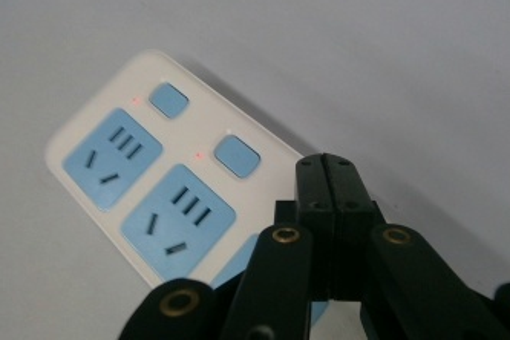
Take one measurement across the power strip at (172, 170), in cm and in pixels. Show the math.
True size ~ 6.9 cm
Edges: (116, 246), (225, 100)
Apparent size = sqrt((225 - 116)**2 + (246 - 100)**2) = 182 px
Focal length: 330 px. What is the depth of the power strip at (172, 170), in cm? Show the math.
Distance = focal length * true size / apparent size = 330 * 6.9 / 182 = 12.5 cm
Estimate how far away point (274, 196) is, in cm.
11.8
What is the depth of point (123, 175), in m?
0.132
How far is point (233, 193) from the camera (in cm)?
12.1
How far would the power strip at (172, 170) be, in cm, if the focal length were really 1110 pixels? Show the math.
Distance = focal length * true size / apparent size = 1110 * 6.9 / 182 = 42.1 cm
